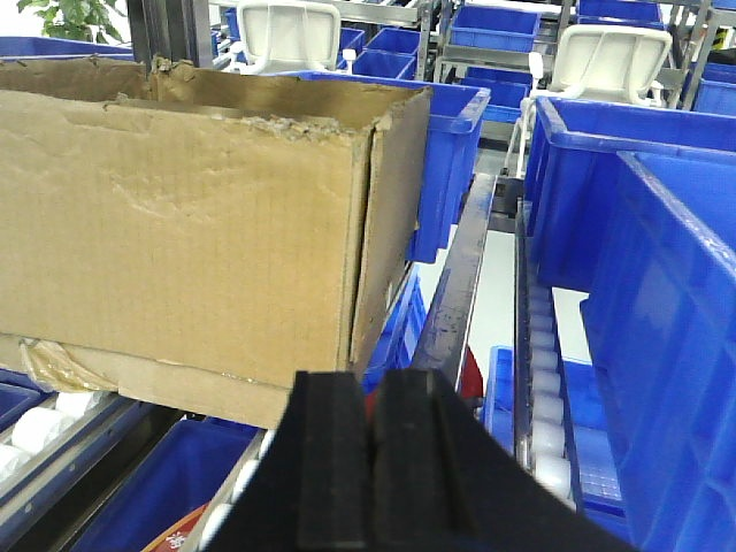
### Say the depth of pixel (692, 373).
285mm

### Find the distance between pixel (330, 496) and the camera.
77mm

### Where along the depth axis is pixel (190, 47), counting from the camera?
718mm

### Depth of pixel (733, 322) from the viewer?
249mm

### Pixel (650, 240) — depth?
391mm

